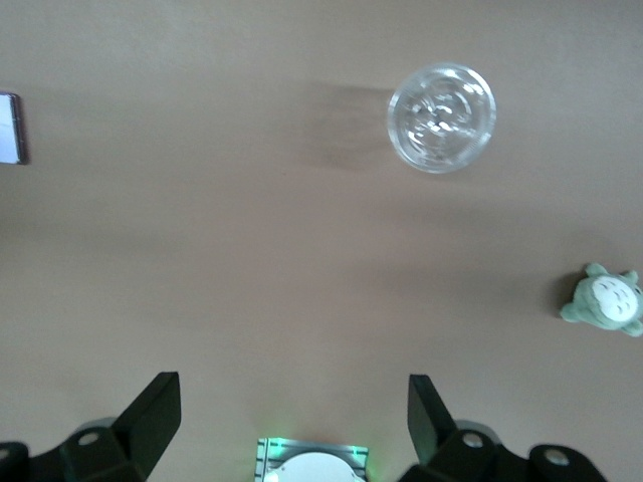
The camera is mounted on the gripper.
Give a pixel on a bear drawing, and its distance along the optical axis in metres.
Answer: I can't tell, because I don't see any bear drawing.
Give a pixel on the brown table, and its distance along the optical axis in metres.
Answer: x=201, y=251, 0.56 metres
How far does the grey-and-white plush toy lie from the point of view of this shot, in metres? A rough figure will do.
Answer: 0.52 metres
